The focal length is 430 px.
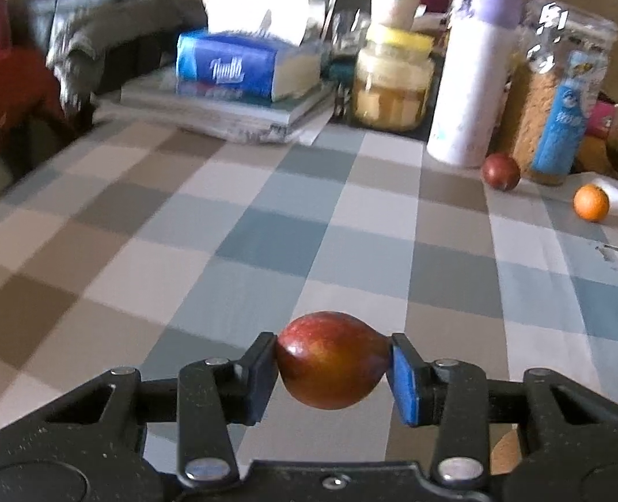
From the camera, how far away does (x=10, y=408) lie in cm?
16.8

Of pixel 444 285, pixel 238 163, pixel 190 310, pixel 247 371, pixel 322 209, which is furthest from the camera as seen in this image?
pixel 238 163

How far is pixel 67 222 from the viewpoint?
290 mm

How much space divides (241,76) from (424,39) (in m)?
0.21

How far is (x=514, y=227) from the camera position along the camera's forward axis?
0.33 m

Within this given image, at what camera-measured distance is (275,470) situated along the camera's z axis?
6.1cm

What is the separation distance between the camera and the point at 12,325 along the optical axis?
209 millimetres

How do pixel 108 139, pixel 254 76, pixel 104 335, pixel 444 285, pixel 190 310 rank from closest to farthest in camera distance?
pixel 104 335 < pixel 190 310 < pixel 444 285 < pixel 108 139 < pixel 254 76

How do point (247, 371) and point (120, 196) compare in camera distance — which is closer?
point (247, 371)

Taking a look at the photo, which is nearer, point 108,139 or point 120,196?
point 120,196

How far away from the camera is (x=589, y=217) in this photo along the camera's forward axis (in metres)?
0.34

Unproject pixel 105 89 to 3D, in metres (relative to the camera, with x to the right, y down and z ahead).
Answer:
(-0.334, -0.259, 0.608)

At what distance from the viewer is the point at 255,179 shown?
35.4 centimetres

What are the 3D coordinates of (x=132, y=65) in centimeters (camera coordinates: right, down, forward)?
(-31.5, -32.3, 66.2)

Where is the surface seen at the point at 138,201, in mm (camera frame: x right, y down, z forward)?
(-134, -38, 316)

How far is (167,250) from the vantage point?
0.27 metres

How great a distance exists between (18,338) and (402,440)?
0.21 m

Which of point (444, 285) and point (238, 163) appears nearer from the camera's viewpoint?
point (444, 285)

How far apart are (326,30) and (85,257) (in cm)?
60.5

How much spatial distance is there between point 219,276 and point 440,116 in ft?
0.90

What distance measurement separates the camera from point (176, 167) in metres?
0.36

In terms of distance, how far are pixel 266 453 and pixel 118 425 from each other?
0.12 metres

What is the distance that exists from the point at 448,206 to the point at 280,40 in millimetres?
279
